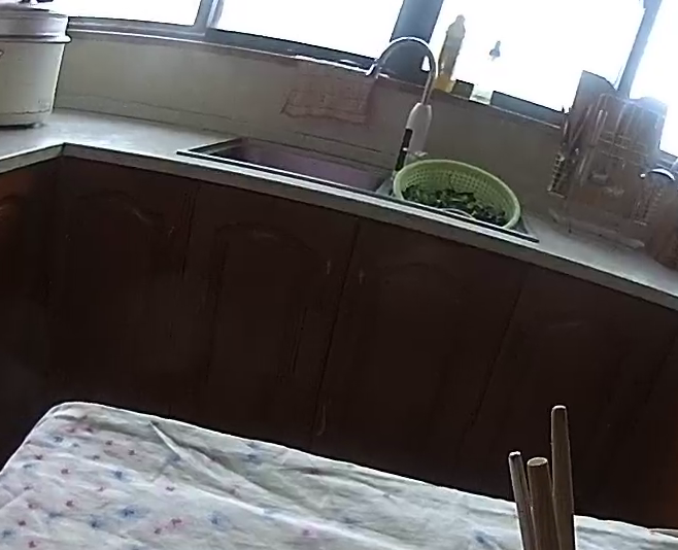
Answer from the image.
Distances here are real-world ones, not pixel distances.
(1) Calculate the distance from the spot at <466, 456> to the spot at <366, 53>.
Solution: 125 cm.
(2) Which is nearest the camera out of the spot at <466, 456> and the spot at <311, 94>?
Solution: The spot at <466, 456>.
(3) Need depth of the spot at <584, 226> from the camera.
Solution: 158 cm.
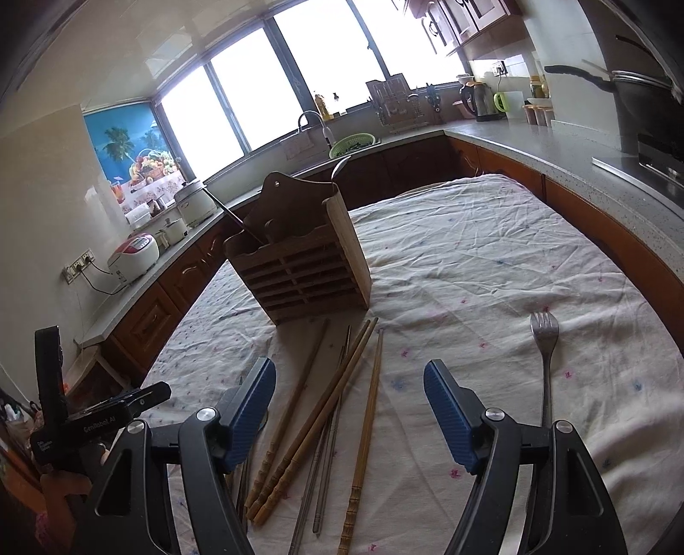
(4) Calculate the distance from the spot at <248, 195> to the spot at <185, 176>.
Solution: 108 cm.
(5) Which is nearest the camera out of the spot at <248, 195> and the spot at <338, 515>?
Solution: The spot at <338, 515>.
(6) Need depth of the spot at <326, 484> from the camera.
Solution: 17 cm.
